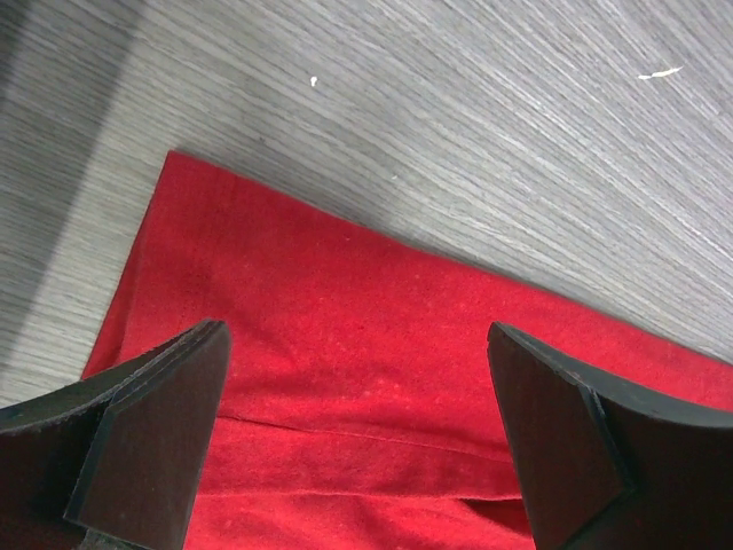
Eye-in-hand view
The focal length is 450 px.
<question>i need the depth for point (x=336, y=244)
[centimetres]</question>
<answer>18 centimetres</answer>
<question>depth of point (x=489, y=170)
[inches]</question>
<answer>8 inches</answer>
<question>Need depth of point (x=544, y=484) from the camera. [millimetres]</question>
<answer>105 millimetres</answer>
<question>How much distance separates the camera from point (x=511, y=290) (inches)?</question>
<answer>8 inches</answer>
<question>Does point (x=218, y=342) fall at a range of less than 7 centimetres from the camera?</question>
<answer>no</answer>
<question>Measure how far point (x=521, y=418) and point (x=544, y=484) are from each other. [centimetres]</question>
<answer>2 centimetres</answer>
